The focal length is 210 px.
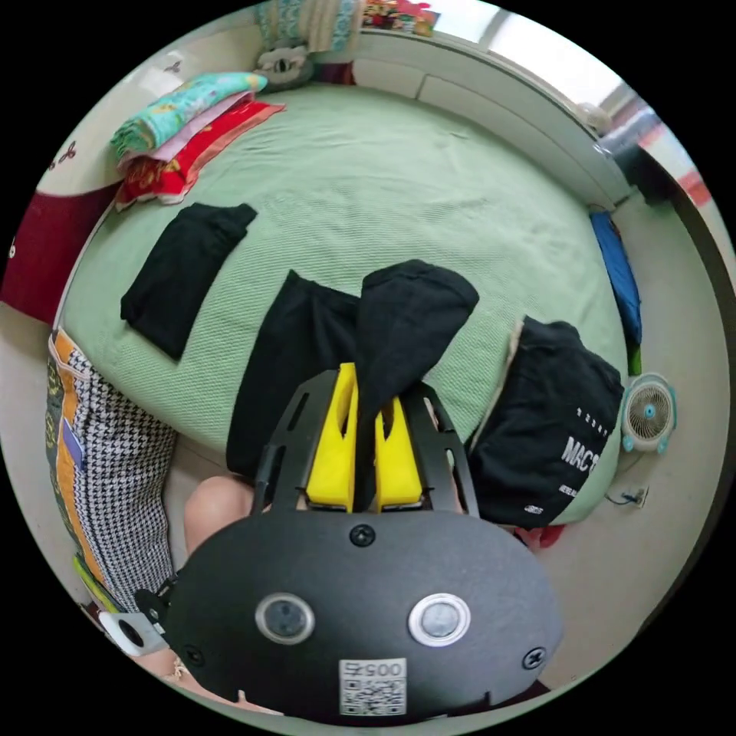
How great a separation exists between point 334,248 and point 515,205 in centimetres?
55.8

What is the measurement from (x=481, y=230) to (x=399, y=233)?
206mm

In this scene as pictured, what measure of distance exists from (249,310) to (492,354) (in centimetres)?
41.3

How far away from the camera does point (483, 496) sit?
0.783 feet

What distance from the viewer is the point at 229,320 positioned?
0.296 m

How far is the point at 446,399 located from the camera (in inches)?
12.89

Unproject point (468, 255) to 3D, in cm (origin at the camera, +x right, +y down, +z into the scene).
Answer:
(19.5, -23.1, 35.8)

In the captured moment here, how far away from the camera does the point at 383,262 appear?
33.3 cm

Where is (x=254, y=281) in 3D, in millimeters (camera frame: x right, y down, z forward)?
(-189, -149, 303)

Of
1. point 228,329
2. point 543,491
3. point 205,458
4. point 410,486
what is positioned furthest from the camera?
point 205,458

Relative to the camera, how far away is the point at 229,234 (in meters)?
0.275

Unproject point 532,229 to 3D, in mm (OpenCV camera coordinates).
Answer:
(453, -399, 410)

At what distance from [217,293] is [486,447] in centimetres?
47.7

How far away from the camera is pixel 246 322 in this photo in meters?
0.300

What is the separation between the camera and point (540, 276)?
386 millimetres

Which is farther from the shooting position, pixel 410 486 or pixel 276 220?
pixel 276 220

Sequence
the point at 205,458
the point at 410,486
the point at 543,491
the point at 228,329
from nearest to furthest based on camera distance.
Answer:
1. the point at 410,486
2. the point at 543,491
3. the point at 228,329
4. the point at 205,458

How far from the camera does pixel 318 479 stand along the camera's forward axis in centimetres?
6.3

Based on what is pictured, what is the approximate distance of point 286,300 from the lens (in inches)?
11.95

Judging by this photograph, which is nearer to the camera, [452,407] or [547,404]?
[547,404]

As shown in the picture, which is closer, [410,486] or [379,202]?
[410,486]

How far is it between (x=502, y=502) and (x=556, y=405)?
0.158 meters

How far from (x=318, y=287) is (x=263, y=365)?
0.147m
